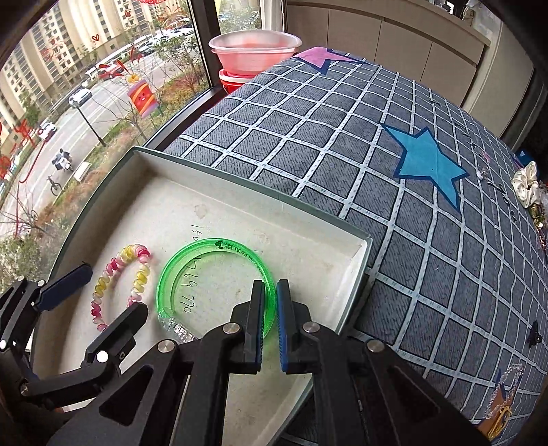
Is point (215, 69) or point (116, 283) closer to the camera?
point (116, 283)

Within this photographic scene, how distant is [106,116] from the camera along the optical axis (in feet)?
1.709

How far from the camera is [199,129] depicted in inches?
8.02

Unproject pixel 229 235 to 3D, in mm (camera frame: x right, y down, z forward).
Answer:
(-27, 1, 146)

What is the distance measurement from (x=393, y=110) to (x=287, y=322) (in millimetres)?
291

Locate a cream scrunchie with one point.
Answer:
(527,182)

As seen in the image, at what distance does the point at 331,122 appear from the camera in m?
0.200

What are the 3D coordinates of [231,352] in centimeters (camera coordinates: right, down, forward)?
(-1.4, 4.4, 6.9)

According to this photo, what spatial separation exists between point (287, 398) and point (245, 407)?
0.027 meters

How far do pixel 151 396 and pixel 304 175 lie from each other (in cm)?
17.3

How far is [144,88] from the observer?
59.5 centimetres

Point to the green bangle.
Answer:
(213, 288)

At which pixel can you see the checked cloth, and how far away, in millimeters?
[343,143], 185 millimeters

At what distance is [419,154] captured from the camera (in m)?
0.177

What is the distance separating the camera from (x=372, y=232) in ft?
0.472

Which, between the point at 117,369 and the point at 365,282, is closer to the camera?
the point at 117,369

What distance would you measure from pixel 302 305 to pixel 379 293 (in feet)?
0.217

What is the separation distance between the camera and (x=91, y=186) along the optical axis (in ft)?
1.994

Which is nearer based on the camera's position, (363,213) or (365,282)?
(365,282)

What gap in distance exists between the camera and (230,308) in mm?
126
